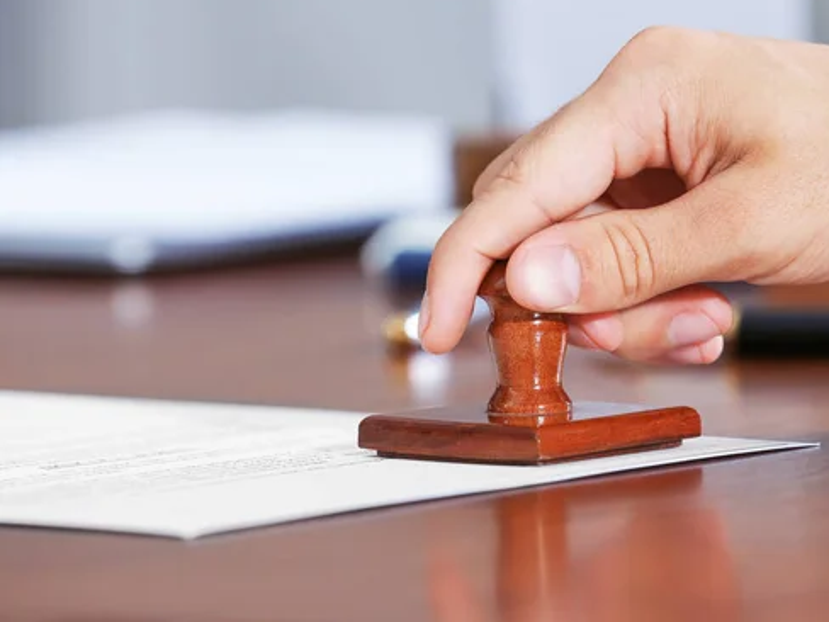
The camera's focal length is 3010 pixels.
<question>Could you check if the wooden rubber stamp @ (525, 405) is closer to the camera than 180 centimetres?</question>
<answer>Yes</answer>
